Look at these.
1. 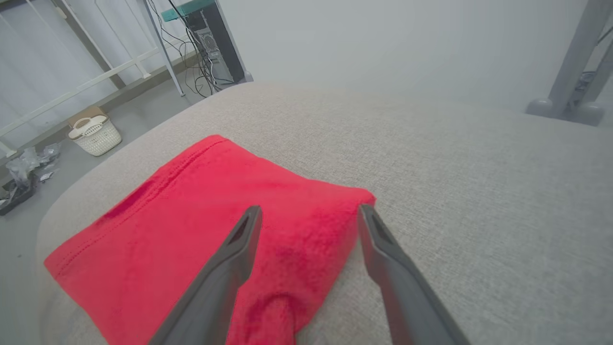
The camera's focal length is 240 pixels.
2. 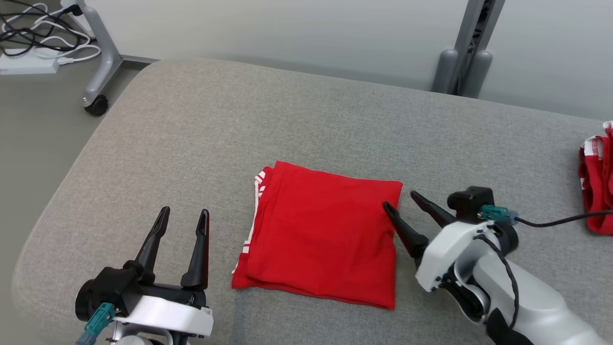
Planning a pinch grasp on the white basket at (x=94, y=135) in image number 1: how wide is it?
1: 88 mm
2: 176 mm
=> 2
